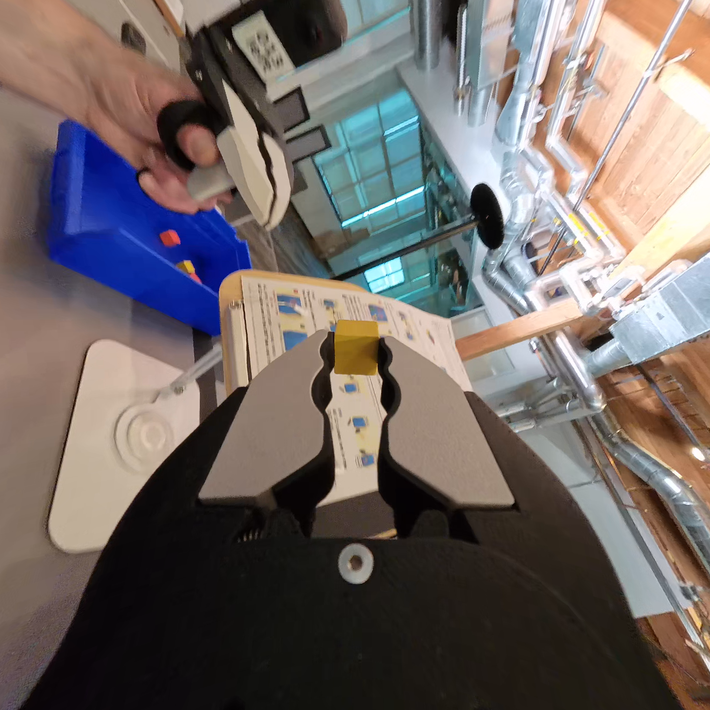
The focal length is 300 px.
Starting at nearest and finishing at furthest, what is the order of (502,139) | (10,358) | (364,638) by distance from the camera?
(364,638) < (10,358) < (502,139)

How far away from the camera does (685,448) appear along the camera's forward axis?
9.929 ft

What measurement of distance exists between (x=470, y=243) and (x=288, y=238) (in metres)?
2.841

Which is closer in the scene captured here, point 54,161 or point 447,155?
point 54,161

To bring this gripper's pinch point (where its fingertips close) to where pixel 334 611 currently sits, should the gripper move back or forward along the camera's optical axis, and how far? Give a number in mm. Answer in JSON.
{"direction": "back", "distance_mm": 100}

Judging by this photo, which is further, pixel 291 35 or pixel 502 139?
pixel 502 139

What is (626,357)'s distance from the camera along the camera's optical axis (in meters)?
2.246

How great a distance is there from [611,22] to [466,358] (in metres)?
2.460

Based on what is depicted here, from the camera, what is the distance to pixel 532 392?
4066mm

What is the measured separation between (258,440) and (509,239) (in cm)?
369.9

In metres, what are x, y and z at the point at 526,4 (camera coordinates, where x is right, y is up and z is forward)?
(1.245, 2.548, 2.164)

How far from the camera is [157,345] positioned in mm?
441

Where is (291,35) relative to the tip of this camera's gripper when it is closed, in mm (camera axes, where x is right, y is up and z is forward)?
(-47, 225, 72)

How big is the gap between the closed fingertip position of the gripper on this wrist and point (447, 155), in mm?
4268

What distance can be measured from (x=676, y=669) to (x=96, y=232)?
7946mm

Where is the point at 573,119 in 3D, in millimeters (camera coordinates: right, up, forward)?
(2131, 2293, 2902)

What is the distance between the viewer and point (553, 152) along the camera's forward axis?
2738 mm

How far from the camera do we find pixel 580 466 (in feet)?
12.479

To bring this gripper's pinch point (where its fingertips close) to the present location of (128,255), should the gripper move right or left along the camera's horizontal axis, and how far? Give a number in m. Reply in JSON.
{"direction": "left", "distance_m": 0.265}

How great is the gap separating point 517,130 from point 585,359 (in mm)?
2231

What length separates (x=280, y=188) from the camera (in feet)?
0.712

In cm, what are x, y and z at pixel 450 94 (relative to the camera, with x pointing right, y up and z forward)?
(121.7, 331.1, 379.1)

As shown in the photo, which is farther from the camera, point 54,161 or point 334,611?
point 54,161

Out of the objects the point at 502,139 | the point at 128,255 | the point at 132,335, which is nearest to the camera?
the point at 128,255

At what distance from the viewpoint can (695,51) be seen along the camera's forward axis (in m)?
1.701

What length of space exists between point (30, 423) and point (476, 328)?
437.7cm

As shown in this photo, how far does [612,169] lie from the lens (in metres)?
2.701
